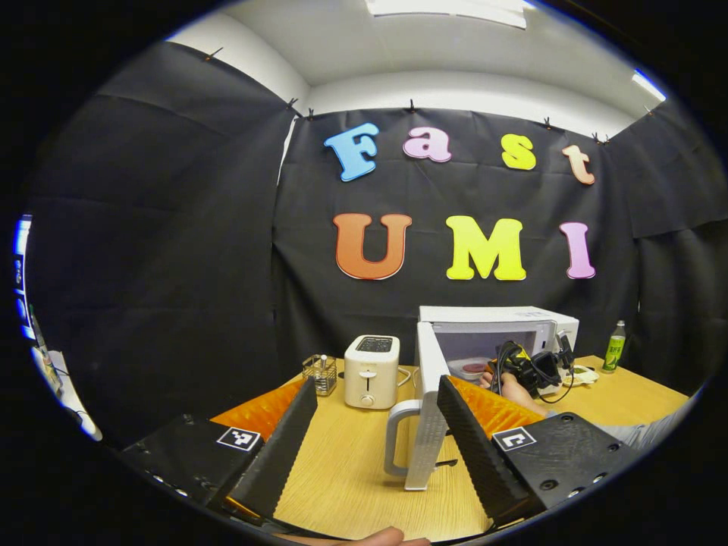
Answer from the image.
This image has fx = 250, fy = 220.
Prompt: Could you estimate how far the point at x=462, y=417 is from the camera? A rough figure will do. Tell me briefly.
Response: It's roughly 9 cm from the lens.

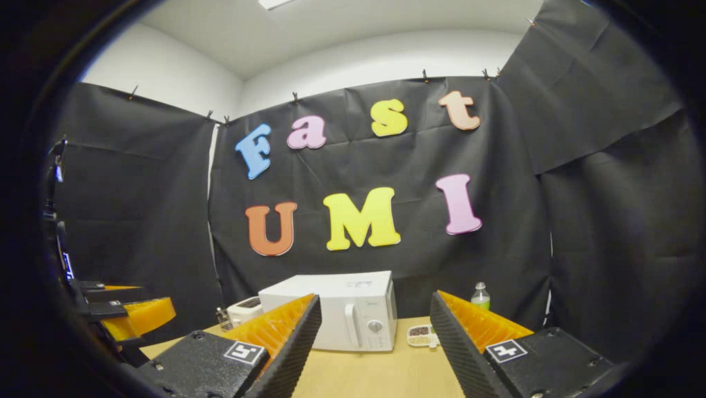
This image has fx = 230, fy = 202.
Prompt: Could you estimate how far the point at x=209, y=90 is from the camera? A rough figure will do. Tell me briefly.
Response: It's roughly 173 cm from the lens.

